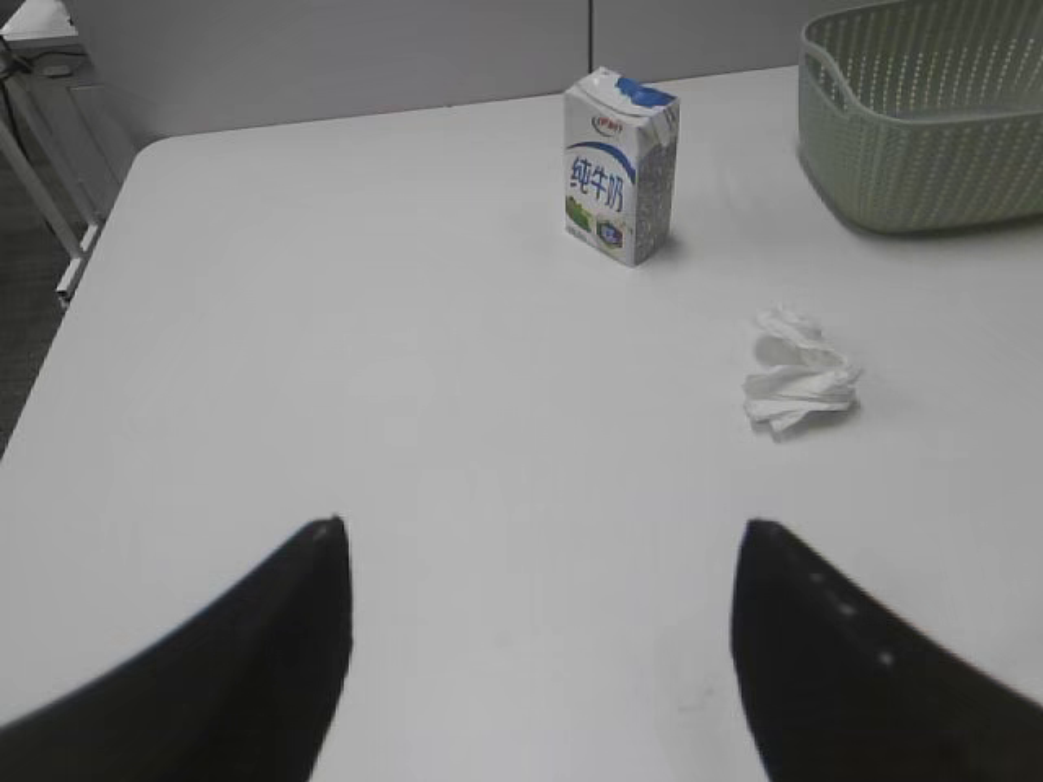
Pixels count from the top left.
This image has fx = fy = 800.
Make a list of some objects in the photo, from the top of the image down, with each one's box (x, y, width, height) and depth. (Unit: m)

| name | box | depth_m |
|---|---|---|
| green plastic basket | [800, 0, 243, 233] | 0.620 |
| white blue milk carton | [564, 68, 116, 198] | 0.454 |
| crumpled white tissue | [743, 305, 119, 130] | 0.417 |

